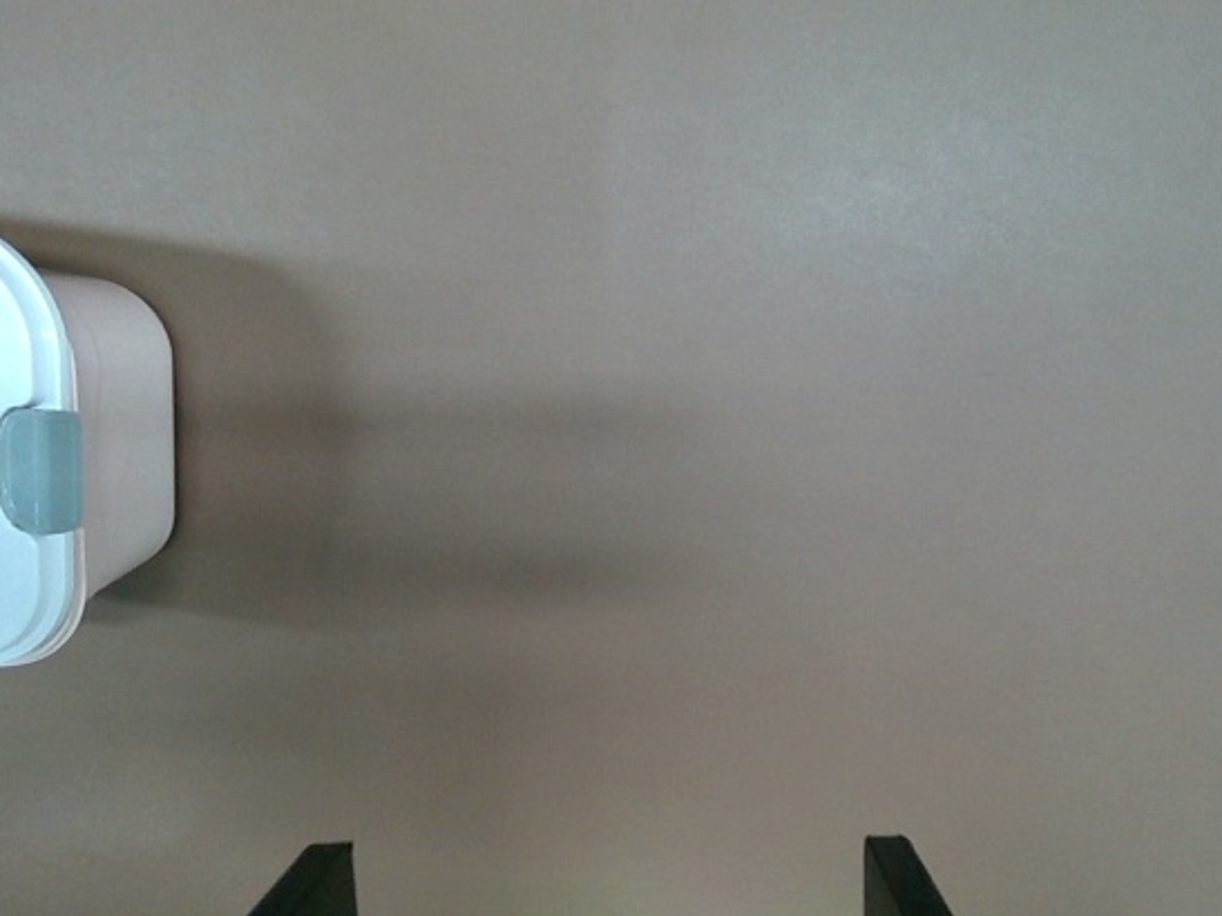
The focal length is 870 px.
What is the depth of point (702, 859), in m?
0.667
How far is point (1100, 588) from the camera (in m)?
0.585
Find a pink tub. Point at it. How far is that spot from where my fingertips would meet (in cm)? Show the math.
Where the fingertips would meet: pixel (611, 854), depth ≈ 16.4 cm
Pink tub: pixel (121, 427), depth ≈ 51.2 cm
Forward = object depth - fingertip depth = 51.2 - 16.4 = 34.8 cm
Right of the fingertips ≈ -31.6 cm
Down from the fingertips ≈ -12.7 cm
Straight-line distance = √(forward² + right² + down²) = √(34.8² + (-31.6)² + (-12.7)²) = 48.7 cm
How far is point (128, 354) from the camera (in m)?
0.516
